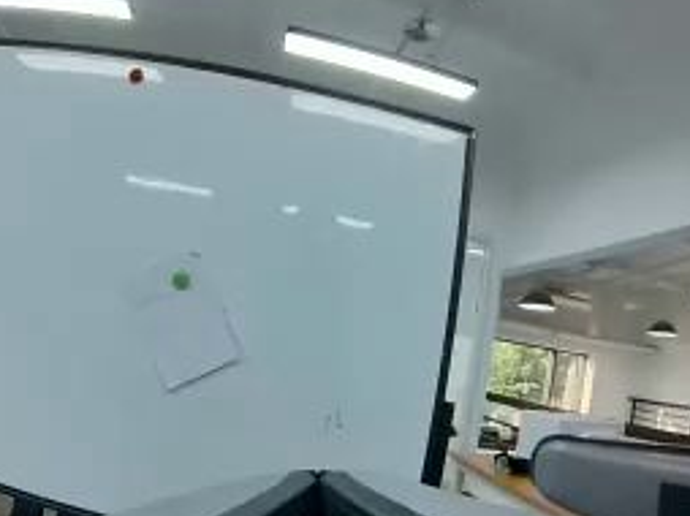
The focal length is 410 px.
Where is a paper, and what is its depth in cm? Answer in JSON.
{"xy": [183, 324], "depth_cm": 69.4}
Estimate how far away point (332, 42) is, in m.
2.219
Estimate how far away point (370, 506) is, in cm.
8.4
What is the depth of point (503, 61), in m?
3.169
